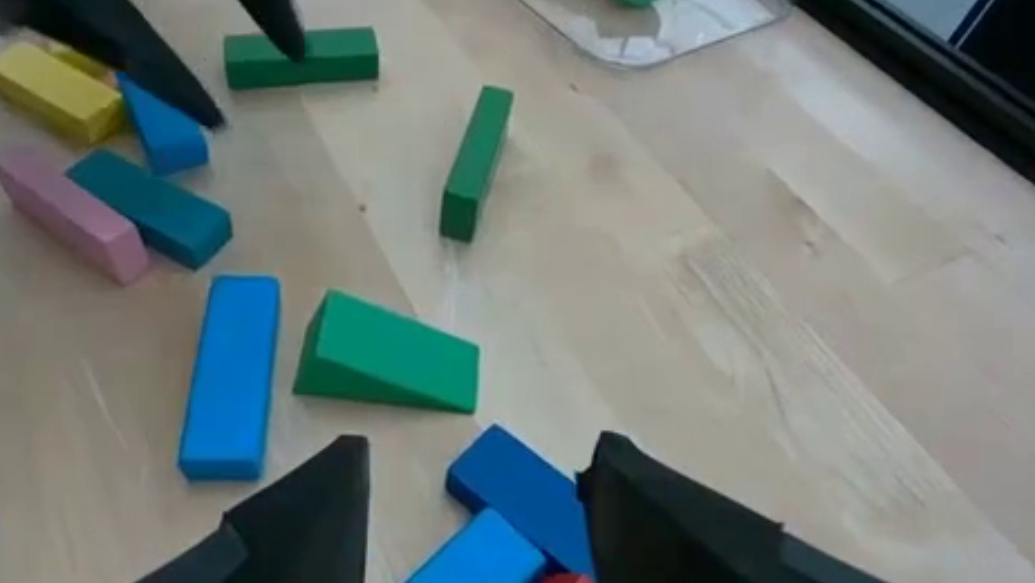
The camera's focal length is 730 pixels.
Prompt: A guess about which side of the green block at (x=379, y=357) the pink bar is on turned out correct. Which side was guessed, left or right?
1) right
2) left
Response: 2) left

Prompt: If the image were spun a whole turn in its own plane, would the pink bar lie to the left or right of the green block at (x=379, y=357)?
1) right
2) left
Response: 2) left

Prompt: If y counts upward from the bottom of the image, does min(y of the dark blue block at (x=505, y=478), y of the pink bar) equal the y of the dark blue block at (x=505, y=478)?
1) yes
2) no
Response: 1) yes

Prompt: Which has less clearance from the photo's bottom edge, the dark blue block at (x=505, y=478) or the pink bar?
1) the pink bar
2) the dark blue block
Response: 2) the dark blue block

